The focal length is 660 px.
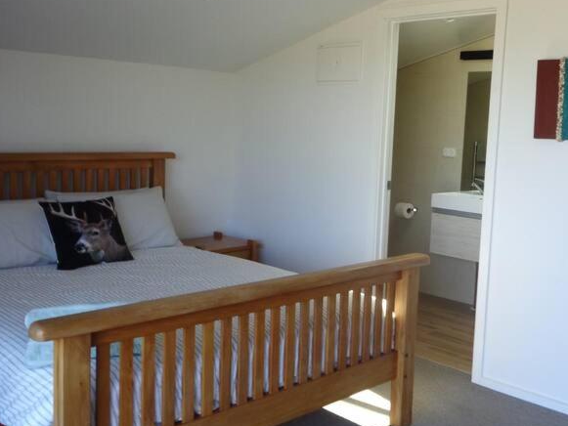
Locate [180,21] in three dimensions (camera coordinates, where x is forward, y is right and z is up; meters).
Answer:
(3.58, -0.56, 1.05)

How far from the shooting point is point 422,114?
5.16 m

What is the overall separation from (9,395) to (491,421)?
203cm

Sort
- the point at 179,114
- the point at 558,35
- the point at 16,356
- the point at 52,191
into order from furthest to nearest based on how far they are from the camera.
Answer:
1. the point at 179,114
2. the point at 52,191
3. the point at 558,35
4. the point at 16,356

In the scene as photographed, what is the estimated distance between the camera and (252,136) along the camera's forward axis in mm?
4637

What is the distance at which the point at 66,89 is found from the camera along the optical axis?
383 cm

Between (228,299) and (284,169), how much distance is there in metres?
2.37

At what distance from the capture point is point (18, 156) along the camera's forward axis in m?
3.58

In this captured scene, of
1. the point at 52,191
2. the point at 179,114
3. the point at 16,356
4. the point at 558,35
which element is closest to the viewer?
the point at 16,356

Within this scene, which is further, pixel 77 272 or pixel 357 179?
pixel 357 179

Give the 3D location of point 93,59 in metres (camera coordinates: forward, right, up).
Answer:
(3.90, -1.12, 0.91)

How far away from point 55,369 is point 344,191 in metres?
2.51

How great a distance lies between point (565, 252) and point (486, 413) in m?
0.84

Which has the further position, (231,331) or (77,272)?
(77,272)

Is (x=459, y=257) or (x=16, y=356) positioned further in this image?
(x=459, y=257)

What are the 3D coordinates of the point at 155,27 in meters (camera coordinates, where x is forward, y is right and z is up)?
(3.62, -0.70, 1.02)

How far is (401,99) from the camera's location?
17.4ft

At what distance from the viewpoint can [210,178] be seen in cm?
466

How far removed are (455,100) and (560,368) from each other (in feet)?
8.06

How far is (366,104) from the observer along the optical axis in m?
3.88

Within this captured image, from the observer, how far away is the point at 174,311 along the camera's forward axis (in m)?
2.00

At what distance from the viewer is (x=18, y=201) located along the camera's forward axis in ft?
11.2

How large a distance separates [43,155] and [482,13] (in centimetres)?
247
